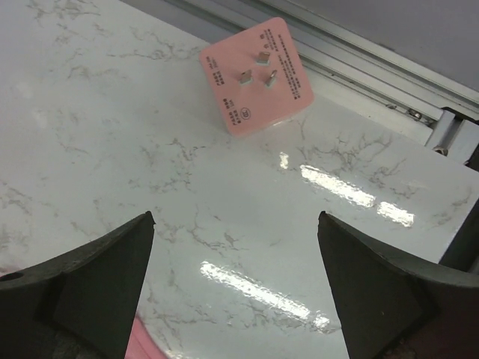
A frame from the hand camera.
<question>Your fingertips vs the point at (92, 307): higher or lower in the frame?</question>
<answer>higher</answer>
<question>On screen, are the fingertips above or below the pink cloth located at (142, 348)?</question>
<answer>above</answer>
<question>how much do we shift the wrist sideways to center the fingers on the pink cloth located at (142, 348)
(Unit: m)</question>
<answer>left by 0.090</answer>
